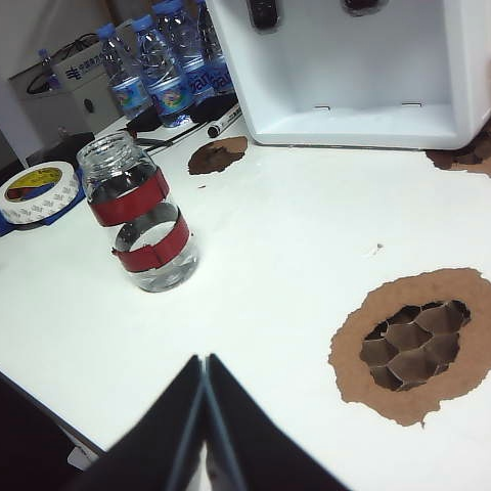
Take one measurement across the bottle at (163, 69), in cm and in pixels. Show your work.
Real size ≈ 6.0 cm
Opposite edges: (144, 78), (178, 63)
Apparent size = √((178 - 144)² + (78 - 63)²) = 37 px
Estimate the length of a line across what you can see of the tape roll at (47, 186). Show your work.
Real size ≈ 11.0 cm
Opposite edges: (0, 211), (75, 174)
Apparent size = √((75 - 0)² + (211 - 174)²) = 84 px
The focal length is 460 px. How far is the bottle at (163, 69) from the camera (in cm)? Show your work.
Depth = focal length · real size / apparent size = 460 · 6.0 / 37 = 74.6 cm
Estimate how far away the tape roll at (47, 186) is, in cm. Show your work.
Depth = focal length · real size / apparent size = 460 · 11.0 / 84 = 60.2 cm
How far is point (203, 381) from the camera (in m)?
0.087
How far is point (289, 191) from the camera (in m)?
0.452
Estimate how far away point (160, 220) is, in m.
0.362
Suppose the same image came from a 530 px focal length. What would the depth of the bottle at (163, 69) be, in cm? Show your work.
Depth = focal length · real size / apparent size = 530 · 6.0 / 37 = 85.9 cm
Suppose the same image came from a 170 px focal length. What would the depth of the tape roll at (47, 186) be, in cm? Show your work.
Depth = focal length · real size / apparent size = 170 · 11.0 / 84 = 22.3 cm
